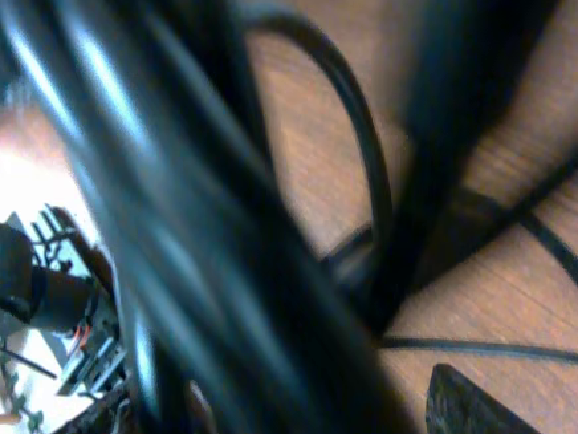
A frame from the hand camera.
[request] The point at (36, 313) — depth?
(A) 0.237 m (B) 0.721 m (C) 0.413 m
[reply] (C) 0.413 m
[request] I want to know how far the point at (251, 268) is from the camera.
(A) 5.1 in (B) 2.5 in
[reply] (B) 2.5 in
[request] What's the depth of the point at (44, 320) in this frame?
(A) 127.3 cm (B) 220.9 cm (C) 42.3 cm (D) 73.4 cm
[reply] (C) 42.3 cm
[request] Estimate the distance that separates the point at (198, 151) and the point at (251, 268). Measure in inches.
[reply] 0.7 in.
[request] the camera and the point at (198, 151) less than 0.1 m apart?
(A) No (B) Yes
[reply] (B) Yes
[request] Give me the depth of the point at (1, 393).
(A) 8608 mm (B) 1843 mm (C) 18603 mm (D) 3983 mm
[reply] (B) 1843 mm
